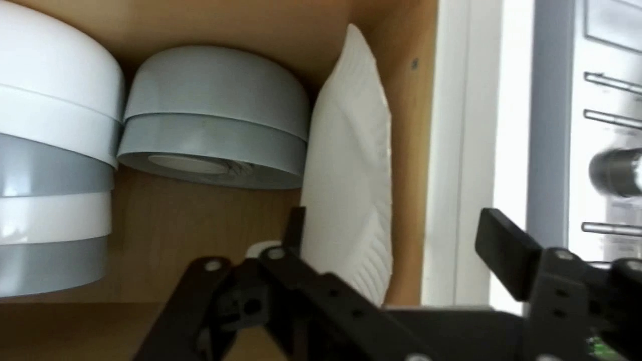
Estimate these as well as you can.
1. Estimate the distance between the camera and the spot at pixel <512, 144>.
roughly 170 millimeters
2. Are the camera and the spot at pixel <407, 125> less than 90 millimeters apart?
no
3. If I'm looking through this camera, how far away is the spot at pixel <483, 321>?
roughly 90 millimeters
